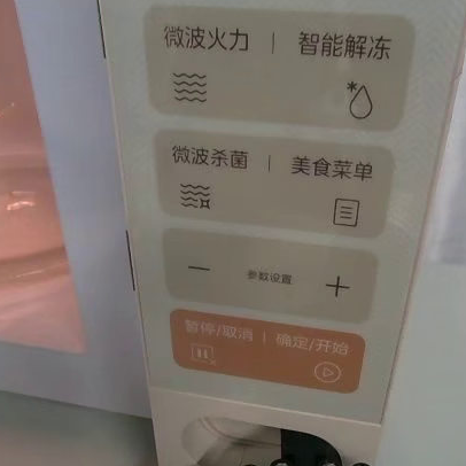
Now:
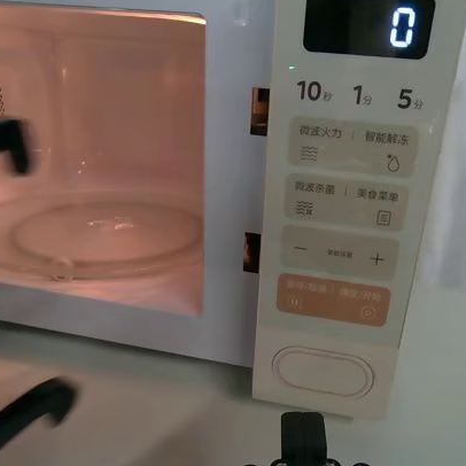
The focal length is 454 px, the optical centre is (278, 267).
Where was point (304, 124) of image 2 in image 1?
[172, 24]
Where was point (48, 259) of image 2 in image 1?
out of view
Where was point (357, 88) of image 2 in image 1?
out of view
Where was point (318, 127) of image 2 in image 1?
[201, 30]
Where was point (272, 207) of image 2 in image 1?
[138, 195]
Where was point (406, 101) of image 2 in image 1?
out of view
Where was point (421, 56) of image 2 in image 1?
out of view
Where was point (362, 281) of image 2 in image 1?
[313, 323]
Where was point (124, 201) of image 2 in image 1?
[39, 167]
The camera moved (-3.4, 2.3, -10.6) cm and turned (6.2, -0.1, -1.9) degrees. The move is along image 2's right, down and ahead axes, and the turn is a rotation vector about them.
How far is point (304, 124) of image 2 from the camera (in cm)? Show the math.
In image 1: (172, 24)
Lens distortion: small
With the camera's turn undone = (172, 24) rotated by (-6.2, 0.1, 1.9) degrees = (185, 81)
Parallax in x = 185 − 304 = -119 px
Pixels from centre = 185 − 278 = -93 px
Depth = (focal length × move right − pixels from centre × move ahead) / parallax = (454 × (-3.4) − (-93) × (-10.6)) / (-119) = (-1543.6 − 985.8) / (-119) = -2529.4 / (-119) = 21.3 cm
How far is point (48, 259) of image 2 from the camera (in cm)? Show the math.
In image 1: out of view, so can't triangulate
Estimated depth ≈ 34.9 cm
